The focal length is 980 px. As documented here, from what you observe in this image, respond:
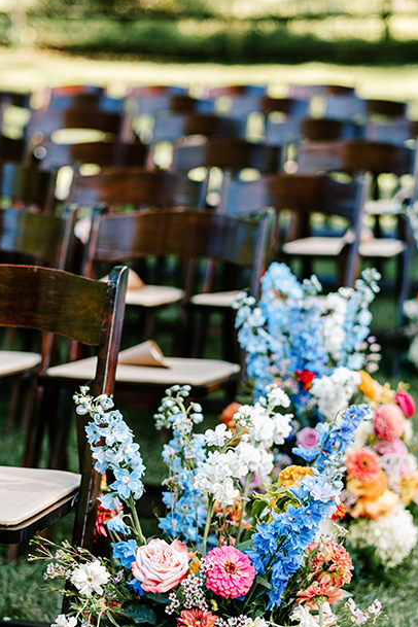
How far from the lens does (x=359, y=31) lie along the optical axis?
1851cm

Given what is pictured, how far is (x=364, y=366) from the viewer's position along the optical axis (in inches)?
138

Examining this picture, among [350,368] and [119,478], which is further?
[350,368]

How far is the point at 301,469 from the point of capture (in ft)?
7.20

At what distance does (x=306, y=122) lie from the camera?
630 centimetres

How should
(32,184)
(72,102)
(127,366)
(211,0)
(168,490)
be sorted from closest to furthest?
(168,490) < (127,366) < (32,184) < (72,102) < (211,0)

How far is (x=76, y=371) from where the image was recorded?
10.3 feet

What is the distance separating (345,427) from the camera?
2191 mm

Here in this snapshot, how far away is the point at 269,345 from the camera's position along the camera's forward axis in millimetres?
2962

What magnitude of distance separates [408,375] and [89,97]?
149 inches

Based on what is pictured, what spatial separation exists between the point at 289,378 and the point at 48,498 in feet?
3.45

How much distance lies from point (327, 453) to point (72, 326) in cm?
68

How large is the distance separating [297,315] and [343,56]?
15.3m

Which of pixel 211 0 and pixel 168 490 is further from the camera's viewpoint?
pixel 211 0

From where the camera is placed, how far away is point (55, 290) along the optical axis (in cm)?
239

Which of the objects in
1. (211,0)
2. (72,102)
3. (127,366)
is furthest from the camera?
(211,0)

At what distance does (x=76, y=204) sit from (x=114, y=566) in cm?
191

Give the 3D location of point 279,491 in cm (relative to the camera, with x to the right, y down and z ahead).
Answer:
(15, 39, 211)

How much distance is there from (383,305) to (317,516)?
158 inches

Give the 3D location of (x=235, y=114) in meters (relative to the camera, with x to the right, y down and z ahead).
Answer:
(0.20, -1.49, 7.47)

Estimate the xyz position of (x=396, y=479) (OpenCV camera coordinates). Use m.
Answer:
(0.57, 0.50, 2.93)

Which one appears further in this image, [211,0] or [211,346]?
[211,0]

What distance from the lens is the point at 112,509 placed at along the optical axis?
2.12m
